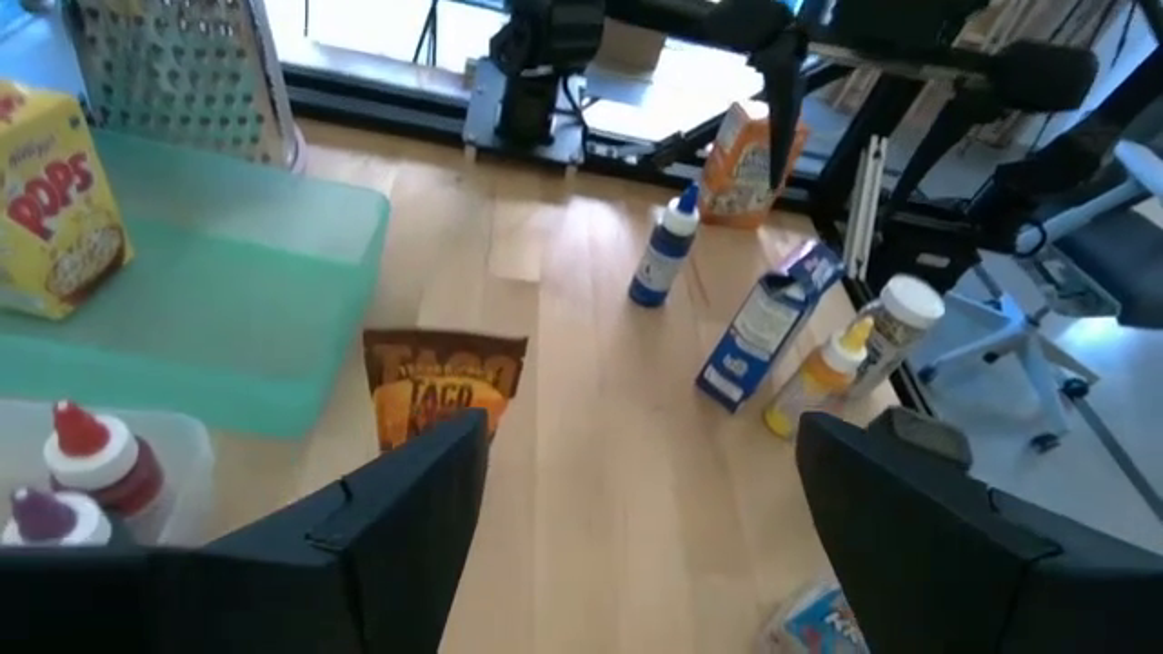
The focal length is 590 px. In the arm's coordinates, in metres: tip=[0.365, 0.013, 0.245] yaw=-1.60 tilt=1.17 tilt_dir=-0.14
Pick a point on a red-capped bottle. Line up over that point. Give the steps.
Red-capped bottle: at (102, 460)
Spot straight below the gripper: below the image
Error right in the image ≈ -0.171 m
Error up in the image ≈ 0.065 m
Image right, in the arm's axes = (cos(yaw), sin(yaw)) = (cos(-1.60), sin(-1.60)) = (-0.029, -1.000)
Image up, in the arm's axes = (-sin(yaw), cos(yaw)) = (1.000, -0.029)
Move = error right × image right + error up × image up = -0.171 × (-0.029, -1.000) + 0.065 × (1.000, -0.029) = (0.070, 0.169) m
New position = tip + move = (0.365, 0.013) + (0.070, 0.169) = (0.435, 0.182) m
Distance to move = √(0.070² + 0.169²) = 0.183 m
Lined up to begin with (within 0.02 m)? 0.183 ≥ 0.02, so no
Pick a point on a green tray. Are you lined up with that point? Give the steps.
Green tray: at (211, 335)
Spot straight below the gripper: below the image
Error right in the image ≈ -0.211 m
Error up in the image ≈ 0.215 m
Image right, in the arm's axes = (cos(yaw), sin(yaw)) = (cos(-1.60), sin(-1.60)) = (-0.029, -1.000)
Image up, in the arm's axes = (-sin(yaw), cos(yaw)) = (1.000, -0.029)
Move = error right × image right + error up × image up = -0.211 × (-0.029, -1.000) + 0.215 × (1.000, -0.029) = (0.221, 0.205) m
New position = tip + move = (0.365, 0.013) + (0.221, 0.205) = (0.586, 0.218) m
Distance to move = √(0.221² + 0.205²) = 0.301 m
Lined up (within 0.02 m)? 0.301 ≥ 0.02, so no
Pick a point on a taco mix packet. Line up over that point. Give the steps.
Taco mix packet: at (442, 373)
Spot straight below the gripper: below the image
Error right in the image ≈ -0.050 m
Error up in the image ≈ 0.138 m
Image right, in the arm's axes = (cos(yaw), sin(yaw)) = (cos(-1.60), sin(-1.60)) = (-0.029, -1.000)
Image up, in the arm's axes = (-sin(yaw), cos(yaw)) = (1.000, -0.029)
Move = error right × image right + error up × image up = -0.050 × (-0.029, -1.000) + 0.138 × (1.000, -0.029) = (0.139, 0.046) m
New position = tip + move = (0.365, 0.013) + (0.139, 0.046) = (0.504, 0.059) m
Distance to move = √(0.139² + 0.046²) = 0.146 m
Lined up to begin with (within 0.02 m)? 0.146 ≥ 0.02, so no
